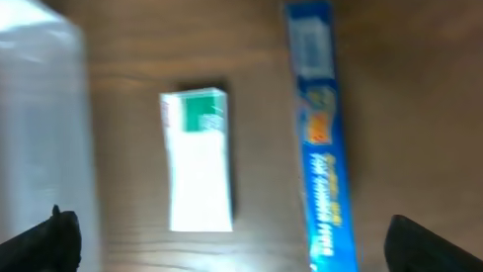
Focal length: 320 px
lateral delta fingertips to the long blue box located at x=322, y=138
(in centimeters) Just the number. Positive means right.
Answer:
5.2
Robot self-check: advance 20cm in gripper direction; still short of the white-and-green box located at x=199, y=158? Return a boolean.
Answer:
false
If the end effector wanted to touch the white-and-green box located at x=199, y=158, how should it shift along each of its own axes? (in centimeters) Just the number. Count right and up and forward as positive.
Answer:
-2.9, -7.2, 16.6
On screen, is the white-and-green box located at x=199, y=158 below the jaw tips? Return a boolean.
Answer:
false
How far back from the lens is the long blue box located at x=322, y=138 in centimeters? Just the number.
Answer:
18.7
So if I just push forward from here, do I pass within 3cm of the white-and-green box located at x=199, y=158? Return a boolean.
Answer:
false
